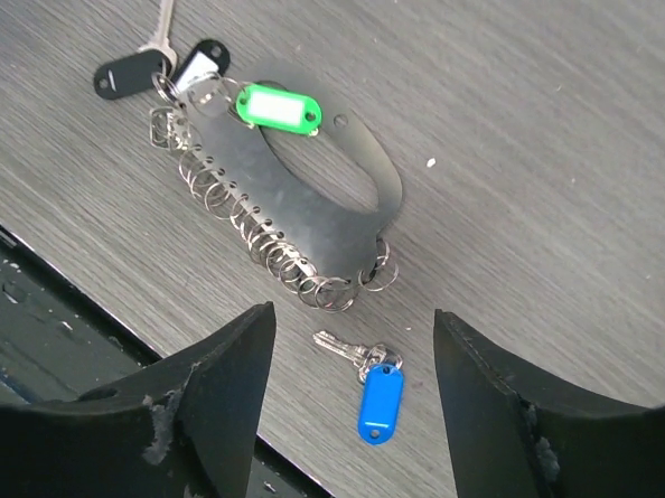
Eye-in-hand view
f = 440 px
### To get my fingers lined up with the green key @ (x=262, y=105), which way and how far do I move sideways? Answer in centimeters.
left by 5 centimeters

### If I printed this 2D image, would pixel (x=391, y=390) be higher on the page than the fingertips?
no

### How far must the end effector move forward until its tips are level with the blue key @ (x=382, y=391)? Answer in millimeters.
25 millimeters

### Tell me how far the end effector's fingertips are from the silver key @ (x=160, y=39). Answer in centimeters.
22 centimeters

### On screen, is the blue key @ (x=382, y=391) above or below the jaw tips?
below

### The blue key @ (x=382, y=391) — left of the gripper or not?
no

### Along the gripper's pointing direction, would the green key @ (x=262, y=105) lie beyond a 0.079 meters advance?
yes

